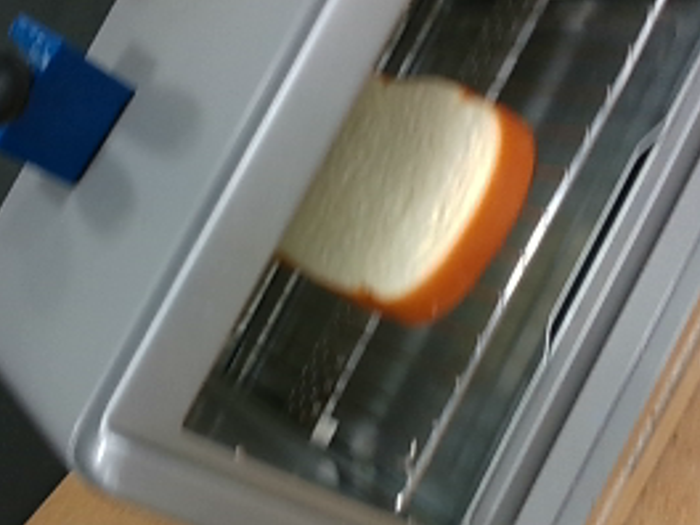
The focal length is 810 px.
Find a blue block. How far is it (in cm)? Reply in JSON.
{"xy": [75, 102], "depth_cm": 32.1}
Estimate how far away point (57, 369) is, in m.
0.28
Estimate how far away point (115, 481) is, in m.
0.25
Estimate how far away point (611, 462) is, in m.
0.32
